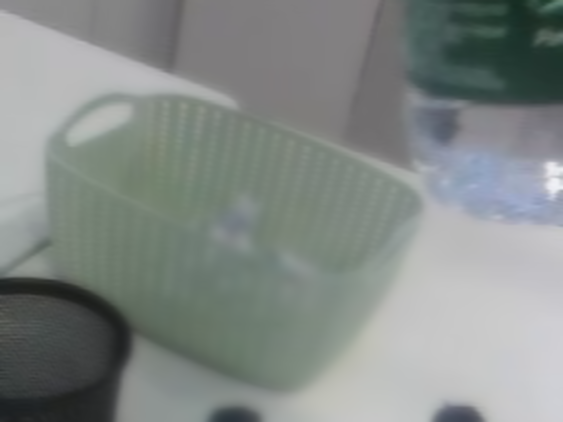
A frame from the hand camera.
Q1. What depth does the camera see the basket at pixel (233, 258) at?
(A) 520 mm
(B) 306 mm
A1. (A)

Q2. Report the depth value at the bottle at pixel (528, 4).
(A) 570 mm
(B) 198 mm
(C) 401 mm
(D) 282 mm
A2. (B)

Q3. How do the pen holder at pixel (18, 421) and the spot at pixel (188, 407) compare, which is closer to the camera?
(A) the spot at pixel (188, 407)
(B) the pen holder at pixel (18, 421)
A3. (B)

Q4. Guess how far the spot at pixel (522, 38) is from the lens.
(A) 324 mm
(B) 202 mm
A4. (B)

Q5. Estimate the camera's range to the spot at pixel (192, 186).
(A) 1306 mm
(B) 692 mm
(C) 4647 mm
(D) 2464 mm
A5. (B)

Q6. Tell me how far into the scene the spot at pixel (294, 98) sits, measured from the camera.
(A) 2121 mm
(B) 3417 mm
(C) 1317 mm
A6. (A)

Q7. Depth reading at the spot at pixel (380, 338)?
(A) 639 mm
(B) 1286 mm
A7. (A)

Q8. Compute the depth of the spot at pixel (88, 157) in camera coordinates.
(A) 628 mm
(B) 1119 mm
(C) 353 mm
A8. (A)

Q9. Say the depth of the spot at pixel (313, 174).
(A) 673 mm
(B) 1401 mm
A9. (A)

